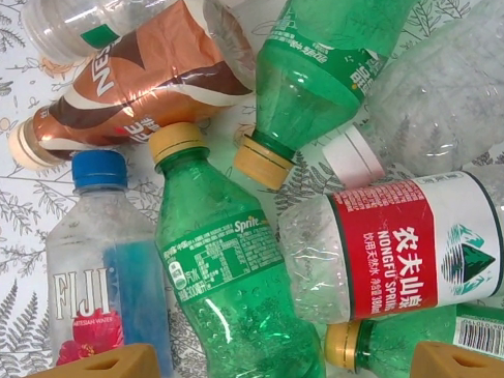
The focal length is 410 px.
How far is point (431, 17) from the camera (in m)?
0.237
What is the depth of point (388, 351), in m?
0.201
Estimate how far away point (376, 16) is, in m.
0.194
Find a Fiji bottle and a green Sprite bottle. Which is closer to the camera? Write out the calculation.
Fiji bottle: at (108, 299), depth ≈ 21.1 cm
Green Sprite bottle: at (330, 42), depth ≈ 19.0 cm
Compare the depths: 19.0 < 21.1
Closer to the camera: green Sprite bottle
